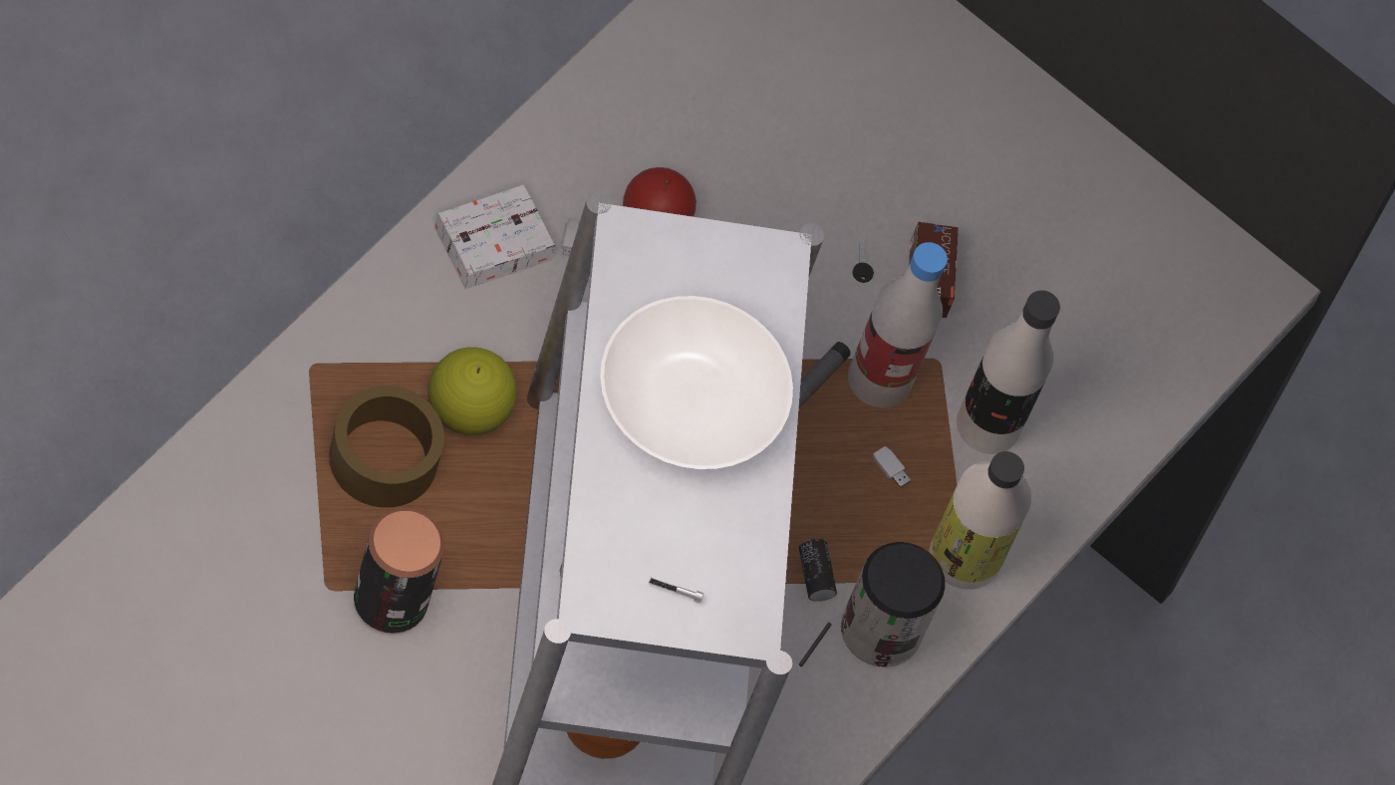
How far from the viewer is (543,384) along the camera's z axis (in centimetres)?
513.9

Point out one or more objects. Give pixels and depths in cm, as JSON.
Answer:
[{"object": "battery", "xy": [817, 570], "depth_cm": 512.5}, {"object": "plug", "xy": [569, 235], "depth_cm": 526.1}]

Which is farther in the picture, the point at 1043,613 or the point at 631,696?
the point at 1043,613

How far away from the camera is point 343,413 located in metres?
5.093

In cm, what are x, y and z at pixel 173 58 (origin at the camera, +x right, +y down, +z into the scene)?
(-55.2, -35.2, 606.7)

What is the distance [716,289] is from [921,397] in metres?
0.453

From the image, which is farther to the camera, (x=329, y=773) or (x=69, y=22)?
(x=69, y=22)

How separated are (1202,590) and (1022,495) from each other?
954mm

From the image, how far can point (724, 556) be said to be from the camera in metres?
4.736

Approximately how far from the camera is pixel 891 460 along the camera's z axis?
17.089 feet

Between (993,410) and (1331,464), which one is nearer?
(993,410)

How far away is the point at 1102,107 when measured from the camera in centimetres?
541.5

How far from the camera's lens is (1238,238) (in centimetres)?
538.9

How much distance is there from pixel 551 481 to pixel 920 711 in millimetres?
419

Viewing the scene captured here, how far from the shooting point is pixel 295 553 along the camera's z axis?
507.7cm

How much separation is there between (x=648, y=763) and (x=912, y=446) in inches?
16.45

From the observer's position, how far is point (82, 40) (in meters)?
6.058

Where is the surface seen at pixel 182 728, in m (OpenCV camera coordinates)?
(-0.445, 0.291, 4.981)
